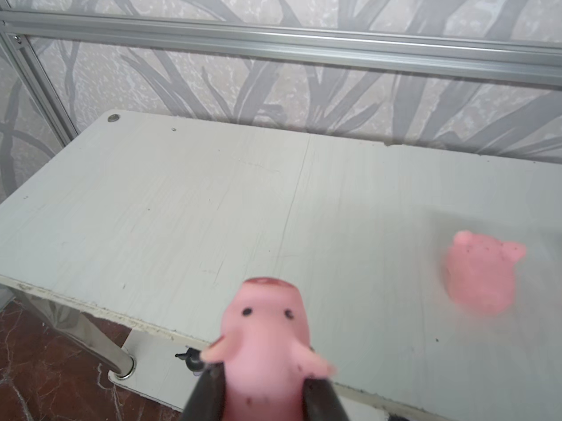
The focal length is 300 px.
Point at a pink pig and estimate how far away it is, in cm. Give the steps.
Pixel: (481, 259)
Opposite edges: (472, 310), (490, 236)
Span in the image = √((490 - 472)² + (310 - 236)²) = 76 px
Actual span ≈ 4.0 cm
Depth = focal length × actual span / span in the image = 300 × 4.0 / 76 = 15.8 cm
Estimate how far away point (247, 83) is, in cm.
47.1
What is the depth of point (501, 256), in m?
0.164
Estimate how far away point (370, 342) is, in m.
0.163
